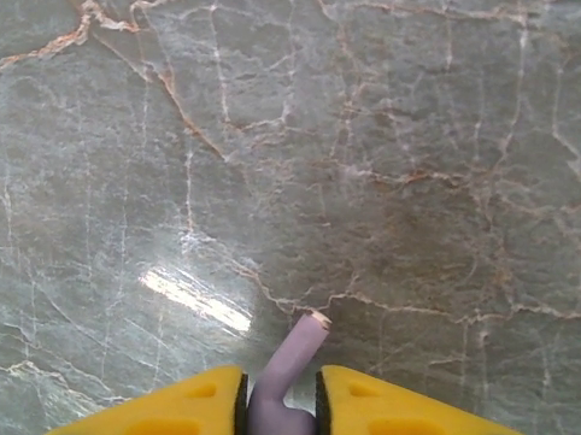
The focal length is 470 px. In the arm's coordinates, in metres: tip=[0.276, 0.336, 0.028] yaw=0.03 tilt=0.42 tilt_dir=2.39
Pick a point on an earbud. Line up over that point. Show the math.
Earbud: pixel (282, 431)
Where the gripper would land: (285, 387)
Error right in the image ≈ 0.002 m
Error up in the image ≈ -0.004 m
Image right, in the arm's axes = (cos(yaw), sin(yaw)) = (cos(0.03), sin(0.03)) = (1.000, 0.030)
Image up, in the arm's axes = (-sin(yaw), cos(yaw)) = (-0.030, 1.000)
Move = error right · image right + error up · image up = 0.002 · (1.000, 0.030) + (-0.004) · (-0.030, 1.000) = (0.002, -0.004) m
Target = tip + move = (0.276, 0.336) + (0.002, -0.004) = (0.278, 0.332) m
Distance to move = √(0.002² + (-0.004)²) = 0.004 m
Lined up to begin with (within 0.02 m)? 0.004 < 0.02, so yes
